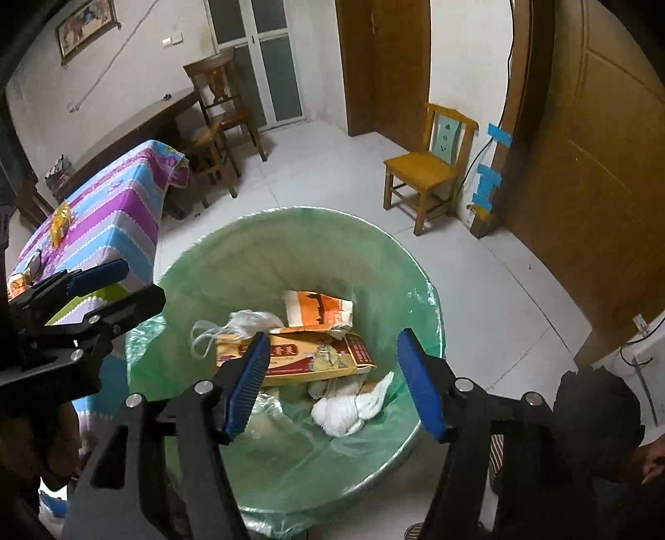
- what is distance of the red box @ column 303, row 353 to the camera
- Roughly 232 millimeters.
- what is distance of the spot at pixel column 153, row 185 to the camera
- Roughly 403 millimeters.
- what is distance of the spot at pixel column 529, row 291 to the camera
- Roughly 862 millimeters.
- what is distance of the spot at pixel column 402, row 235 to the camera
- Roughly 1102 millimeters.
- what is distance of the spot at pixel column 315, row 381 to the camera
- Roughly 245 millimeters.
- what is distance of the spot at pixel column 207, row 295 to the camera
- Roughly 214 millimeters.
